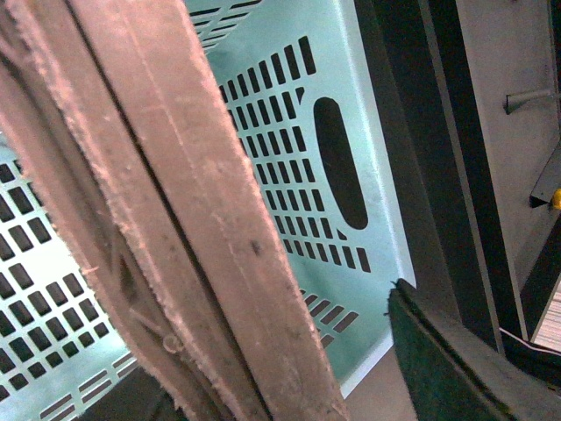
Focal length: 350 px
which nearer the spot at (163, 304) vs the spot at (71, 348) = spot at (163, 304)
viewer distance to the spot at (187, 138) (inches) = 3
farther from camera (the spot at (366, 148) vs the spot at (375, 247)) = spot at (375, 247)
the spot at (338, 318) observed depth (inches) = 11
